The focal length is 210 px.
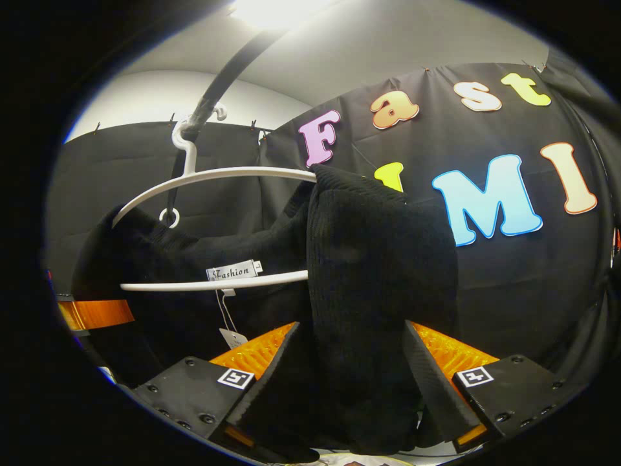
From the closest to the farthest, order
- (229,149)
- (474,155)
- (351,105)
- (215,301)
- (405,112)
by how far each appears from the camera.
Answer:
(215,301) < (474,155) < (405,112) < (351,105) < (229,149)

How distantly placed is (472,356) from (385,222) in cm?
10.6

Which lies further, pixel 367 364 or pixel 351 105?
pixel 351 105

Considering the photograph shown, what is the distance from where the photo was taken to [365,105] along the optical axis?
80.8 centimetres

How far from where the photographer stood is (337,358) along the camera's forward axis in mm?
114

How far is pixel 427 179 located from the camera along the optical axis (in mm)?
631

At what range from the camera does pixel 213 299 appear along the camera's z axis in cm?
16.4

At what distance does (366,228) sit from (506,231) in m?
0.64

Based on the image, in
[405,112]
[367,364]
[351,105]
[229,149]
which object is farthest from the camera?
[229,149]

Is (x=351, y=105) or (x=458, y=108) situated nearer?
(x=458, y=108)

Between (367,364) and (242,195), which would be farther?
(242,195)

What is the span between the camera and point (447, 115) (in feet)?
1.80

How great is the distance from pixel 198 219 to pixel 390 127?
1.05 metres

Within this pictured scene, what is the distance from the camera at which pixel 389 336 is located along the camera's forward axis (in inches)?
4.54

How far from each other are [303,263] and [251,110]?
239.6 cm

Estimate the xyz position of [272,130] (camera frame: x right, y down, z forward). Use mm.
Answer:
(-302, -797, 1263)

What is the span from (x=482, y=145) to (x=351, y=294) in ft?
2.52

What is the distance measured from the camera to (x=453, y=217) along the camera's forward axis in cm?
56.8

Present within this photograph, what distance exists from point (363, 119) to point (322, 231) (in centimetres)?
94.4

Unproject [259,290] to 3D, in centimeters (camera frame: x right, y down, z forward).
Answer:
(-4.1, 5.0, 15.3)

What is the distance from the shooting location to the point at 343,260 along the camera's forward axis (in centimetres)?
12.0

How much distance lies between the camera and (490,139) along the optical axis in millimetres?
442

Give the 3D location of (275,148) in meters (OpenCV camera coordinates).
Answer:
(-0.239, -0.594, 1.194)
